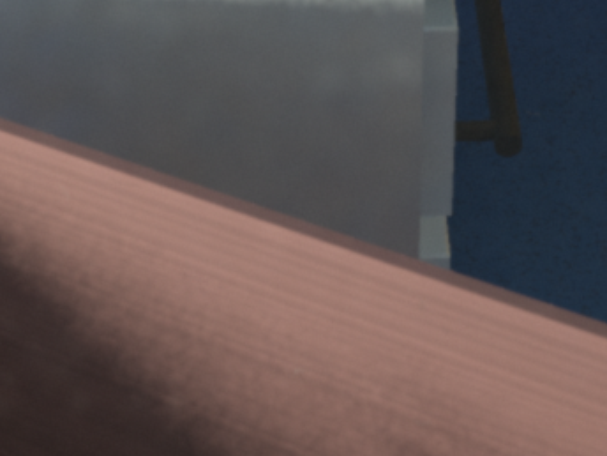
Could you estimate how far the surface at (57,193) is from the camera?
a: 83 centimeters
b: 45 centimeters
b
How much distance lies between the surface at (581,453) and the surface at (205,32), point to point?
a: 37 centimeters
b: 18 centimeters
b
Which is closest to the camera between the surface at (581,453) and the surface at (466,98)?
a: the surface at (466,98)
b: the surface at (581,453)
b
